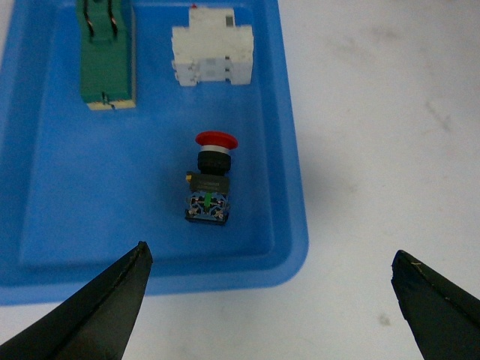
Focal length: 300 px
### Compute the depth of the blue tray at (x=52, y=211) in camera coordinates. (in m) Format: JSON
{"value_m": 0.257}

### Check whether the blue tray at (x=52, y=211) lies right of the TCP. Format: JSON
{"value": false}

